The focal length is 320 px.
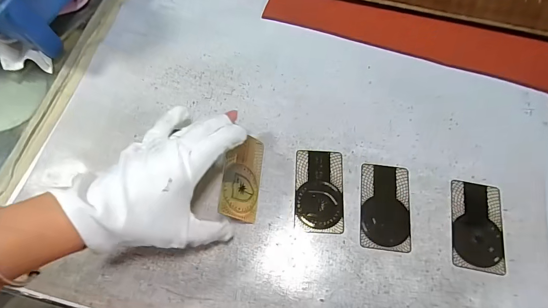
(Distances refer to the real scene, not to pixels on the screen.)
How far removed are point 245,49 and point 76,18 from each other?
0.763 ft

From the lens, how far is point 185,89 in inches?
14.81

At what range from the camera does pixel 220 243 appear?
0.307 m

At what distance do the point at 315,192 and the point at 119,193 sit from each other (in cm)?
18.1

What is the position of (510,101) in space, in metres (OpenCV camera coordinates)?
(0.274, -0.061, 0.372)

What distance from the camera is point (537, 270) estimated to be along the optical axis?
299mm

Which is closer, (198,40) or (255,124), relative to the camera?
(255,124)

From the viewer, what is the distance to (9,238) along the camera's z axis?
0.207m

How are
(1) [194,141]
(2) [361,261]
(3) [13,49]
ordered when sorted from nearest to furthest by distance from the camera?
(1) [194,141] → (2) [361,261] → (3) [13,49]

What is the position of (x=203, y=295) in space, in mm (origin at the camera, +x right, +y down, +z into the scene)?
(-63, 128, 289)

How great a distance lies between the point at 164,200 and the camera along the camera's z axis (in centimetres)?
24.9

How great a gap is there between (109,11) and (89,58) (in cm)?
7.7

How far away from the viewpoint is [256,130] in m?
0.354

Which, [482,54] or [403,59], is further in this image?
[482,54]

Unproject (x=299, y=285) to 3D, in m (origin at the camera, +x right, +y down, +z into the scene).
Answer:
(0.024, 0.119, 0.293)

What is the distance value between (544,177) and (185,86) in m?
0.402

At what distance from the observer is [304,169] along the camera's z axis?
1.105ft

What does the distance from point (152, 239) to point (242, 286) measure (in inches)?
3.77

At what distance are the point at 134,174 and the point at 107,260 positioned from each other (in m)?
0.110

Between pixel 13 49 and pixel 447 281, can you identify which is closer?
pixel 447 281

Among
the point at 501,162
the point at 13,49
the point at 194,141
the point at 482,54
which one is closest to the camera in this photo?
the point at 194,141

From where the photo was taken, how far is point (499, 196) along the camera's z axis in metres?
0.328

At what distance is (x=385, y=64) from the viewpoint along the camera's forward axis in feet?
1.287
